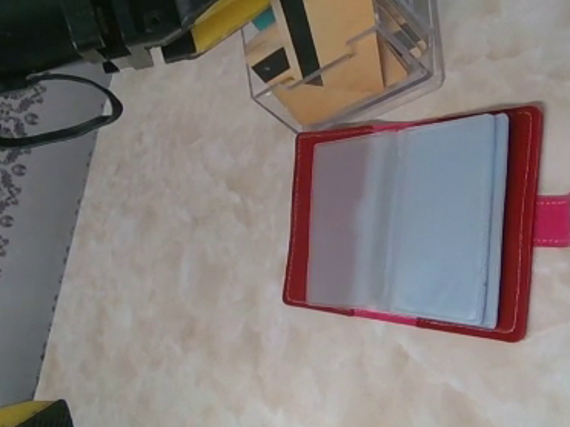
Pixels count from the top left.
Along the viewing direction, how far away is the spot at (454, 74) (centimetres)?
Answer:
approx. 29.9 cm
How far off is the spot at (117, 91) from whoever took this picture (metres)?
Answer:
approx. 0.652 m
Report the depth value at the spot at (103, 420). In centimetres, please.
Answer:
approx. 53.8 cm
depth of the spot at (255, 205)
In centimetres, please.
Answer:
approx. 41.7 cm
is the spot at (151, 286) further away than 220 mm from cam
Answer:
yep
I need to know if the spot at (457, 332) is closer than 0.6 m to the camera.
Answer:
yep
